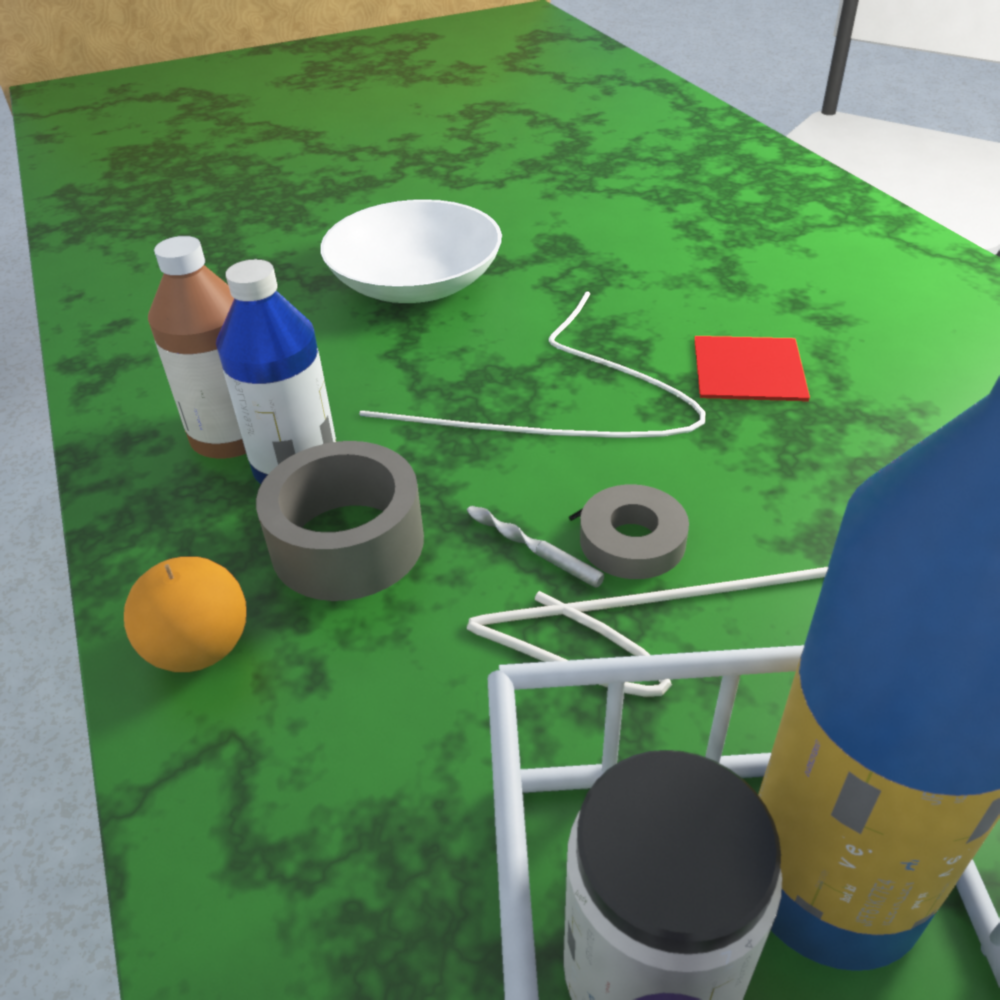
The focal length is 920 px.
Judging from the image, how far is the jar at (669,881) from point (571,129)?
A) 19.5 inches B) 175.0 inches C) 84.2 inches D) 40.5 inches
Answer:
D) 40.5 inches
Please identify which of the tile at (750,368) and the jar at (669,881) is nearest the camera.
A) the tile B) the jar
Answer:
B) the jar
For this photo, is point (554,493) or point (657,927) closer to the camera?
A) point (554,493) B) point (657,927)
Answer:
B) point (657,927)
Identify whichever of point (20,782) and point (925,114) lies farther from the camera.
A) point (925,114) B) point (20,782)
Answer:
A) point (925,114)
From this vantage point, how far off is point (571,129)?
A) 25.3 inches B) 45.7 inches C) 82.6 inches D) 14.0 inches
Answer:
B) 45.7 inches
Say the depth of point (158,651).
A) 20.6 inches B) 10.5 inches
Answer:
A) 20.6 inches
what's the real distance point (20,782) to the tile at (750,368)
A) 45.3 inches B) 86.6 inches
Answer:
A) 45.3 inches
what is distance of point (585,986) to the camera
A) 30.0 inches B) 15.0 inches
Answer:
B) 15.0 inches
